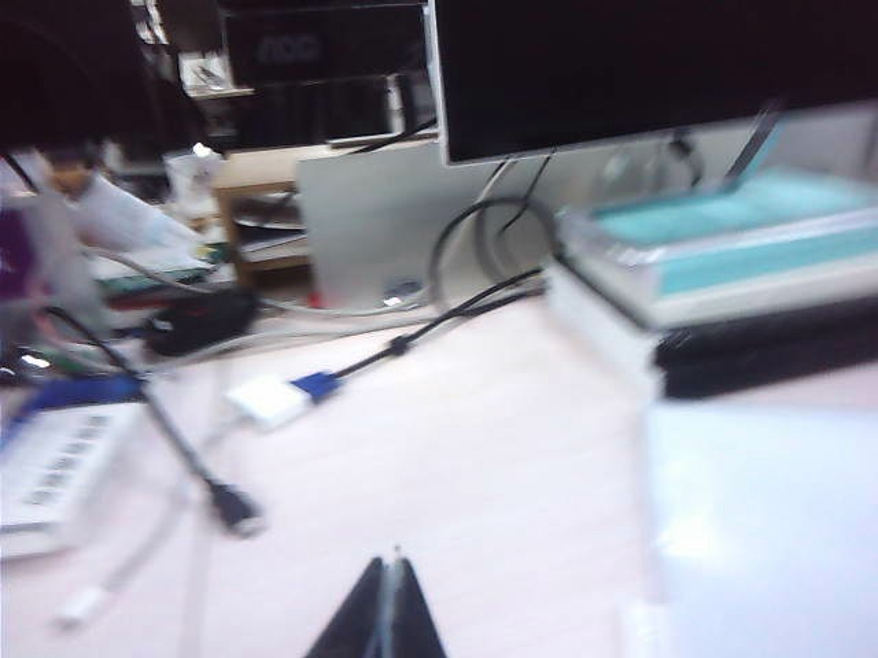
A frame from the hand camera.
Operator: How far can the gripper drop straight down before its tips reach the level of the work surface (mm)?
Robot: The tips are 188 mm up.
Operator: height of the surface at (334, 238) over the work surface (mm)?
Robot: It's 85 mm up.
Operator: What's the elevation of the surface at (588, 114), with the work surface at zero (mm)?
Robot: It's 198 mm up.
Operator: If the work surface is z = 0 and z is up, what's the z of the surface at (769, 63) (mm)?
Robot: It's 218 mm up.
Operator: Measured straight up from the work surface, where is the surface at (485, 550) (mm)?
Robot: Its height is 0 mm.
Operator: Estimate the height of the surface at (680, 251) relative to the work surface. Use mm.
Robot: It's 97 mm up.
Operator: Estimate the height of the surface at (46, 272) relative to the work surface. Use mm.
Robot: It's 97 mm up.
